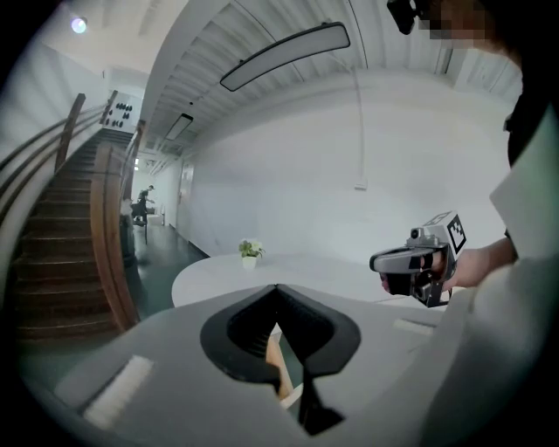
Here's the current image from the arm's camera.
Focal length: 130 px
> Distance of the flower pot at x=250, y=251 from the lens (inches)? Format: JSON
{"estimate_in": 23.5}
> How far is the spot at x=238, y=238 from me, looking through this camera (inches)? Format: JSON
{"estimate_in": 65.4}
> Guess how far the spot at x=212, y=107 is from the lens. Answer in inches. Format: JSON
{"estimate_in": 65.4}
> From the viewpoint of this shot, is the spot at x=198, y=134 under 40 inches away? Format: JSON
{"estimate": false}
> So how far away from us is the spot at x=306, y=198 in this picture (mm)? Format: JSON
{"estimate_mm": 1142}
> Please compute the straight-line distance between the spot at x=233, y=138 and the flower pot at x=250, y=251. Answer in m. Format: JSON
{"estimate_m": 1.870}
